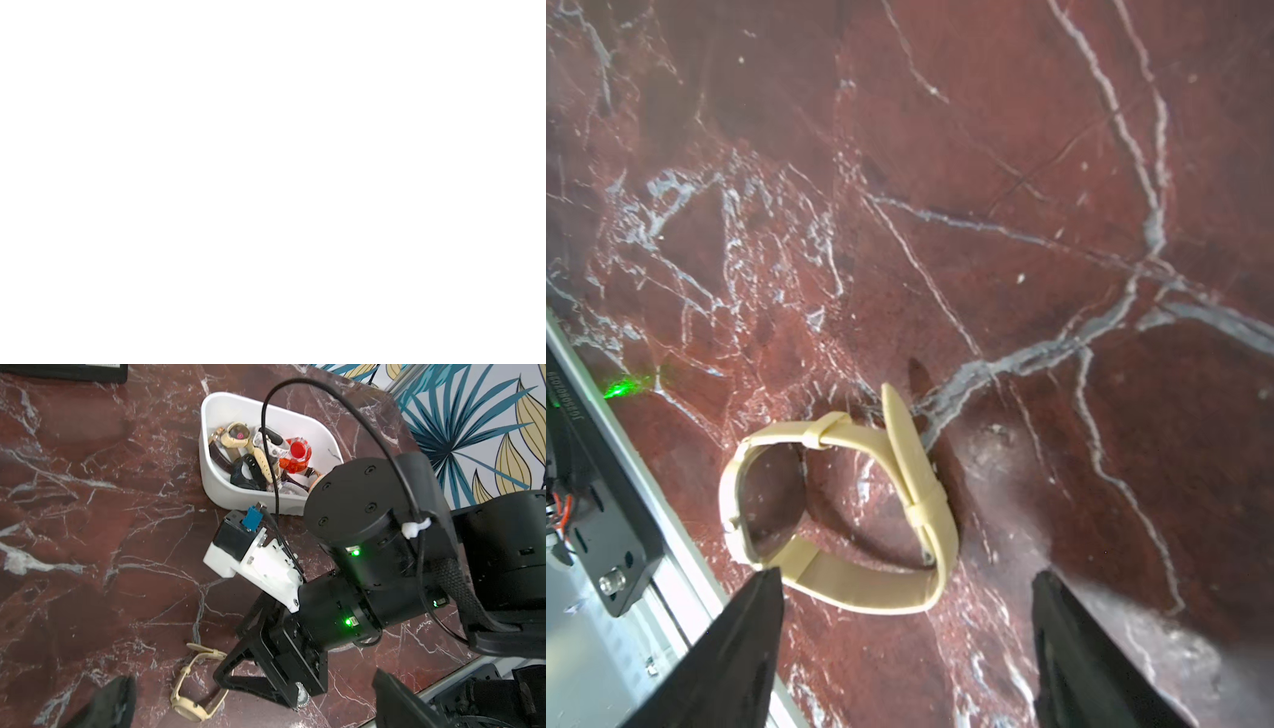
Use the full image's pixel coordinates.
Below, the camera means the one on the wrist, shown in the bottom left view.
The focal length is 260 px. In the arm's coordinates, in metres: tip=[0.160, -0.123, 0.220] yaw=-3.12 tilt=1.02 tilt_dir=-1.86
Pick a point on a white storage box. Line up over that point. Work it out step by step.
White storage box: at (216, 487)
Going straight down, the gripper lands at: (161, 683)
Gap right in the picture ≈ 0.028 m
Gap up in the picture ≈ 0.209 m
Picture right, in the arm's axes = (cos(yaw), sin(yaw)) = (cos(-3.12), sin(-3.12)) = (-1.000, -0.022)
Picture up, in the arm's axes = (-sin(yaw), cos(yaw)) = (0.022, -1.000)
Move = gap right × picture right + gap up × picture up = 0.028 × (-1.000, -0.022) + 0.209 × (0.022, -1.000) = (-0.023, -0.210) m
Goal = tip + move = (0.160, -0.123) + (-0.023, -0.210) = (0.137, -0.333) m
Length of the move = √((-0.023)² + (-0.210)²) = 0.211 m
Already lined up (within 0.02 m)? 0.211 ≥ 0.02, so no
